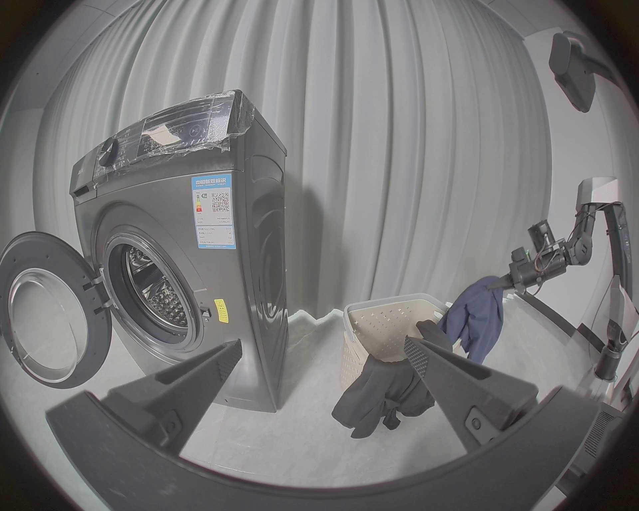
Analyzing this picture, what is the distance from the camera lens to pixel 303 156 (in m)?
0.72

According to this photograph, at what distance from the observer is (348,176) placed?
0.78 metres

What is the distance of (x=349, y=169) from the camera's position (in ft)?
2.51

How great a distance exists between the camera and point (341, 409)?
38.0cm

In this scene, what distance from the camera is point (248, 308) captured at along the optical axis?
289mm

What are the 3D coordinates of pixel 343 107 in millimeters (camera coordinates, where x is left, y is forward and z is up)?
(-109, 615, 652)

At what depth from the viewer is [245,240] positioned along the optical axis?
263 millimetres

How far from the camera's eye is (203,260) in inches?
9.93

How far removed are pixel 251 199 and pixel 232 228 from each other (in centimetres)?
6.9

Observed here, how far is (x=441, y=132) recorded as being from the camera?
25.24 inches

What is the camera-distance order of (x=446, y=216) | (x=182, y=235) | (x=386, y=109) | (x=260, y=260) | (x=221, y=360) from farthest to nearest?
(x=446, y=216) > (x=386, y=109) > (x=260, y=260) > (x=182, y=235) > (x=221, y=360)

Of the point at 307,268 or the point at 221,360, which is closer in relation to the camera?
the point at 221,360

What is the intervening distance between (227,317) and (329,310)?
768 millimetres

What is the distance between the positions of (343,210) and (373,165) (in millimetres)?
252

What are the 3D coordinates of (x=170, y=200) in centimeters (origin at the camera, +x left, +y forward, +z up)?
(23.6, 21.4, 8.8)

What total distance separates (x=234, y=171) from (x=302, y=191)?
597 mm

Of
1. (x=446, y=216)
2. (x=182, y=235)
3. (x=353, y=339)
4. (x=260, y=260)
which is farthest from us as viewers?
(x=446, y=216)

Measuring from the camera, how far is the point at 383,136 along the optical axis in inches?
24.78

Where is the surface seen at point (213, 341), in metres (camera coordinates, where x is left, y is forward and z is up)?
(0.233, 0.323, -0.190)

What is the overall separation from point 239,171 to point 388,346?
809 millimetres

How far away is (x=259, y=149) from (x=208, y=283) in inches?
10.17

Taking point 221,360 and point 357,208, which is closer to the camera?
point 221,360

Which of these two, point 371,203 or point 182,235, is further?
point 371,203
